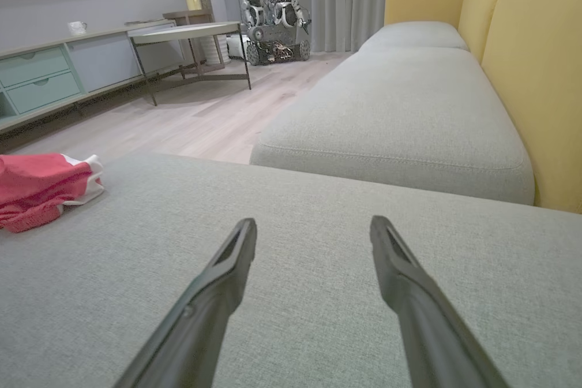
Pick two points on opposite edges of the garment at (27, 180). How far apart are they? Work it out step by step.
Physical span ≈ 9.8 cm
Edge pixels: (27, 154), (29, 229)
Span in the image = sqrt((29 - 27)^2 + (229 - 154)^2) = 75 px
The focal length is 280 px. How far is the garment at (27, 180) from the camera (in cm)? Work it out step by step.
Distance = focal length * physical span / span in the image = 280 * 9.8 / 75 = 36.6 cm
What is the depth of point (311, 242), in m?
0.28
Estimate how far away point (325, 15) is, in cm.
326.8
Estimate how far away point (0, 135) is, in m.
1.75
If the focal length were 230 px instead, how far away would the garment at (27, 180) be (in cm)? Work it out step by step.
Distance = focal length * physical span / span in the image = 230 * 9.8 / 75 = 30.1 cm
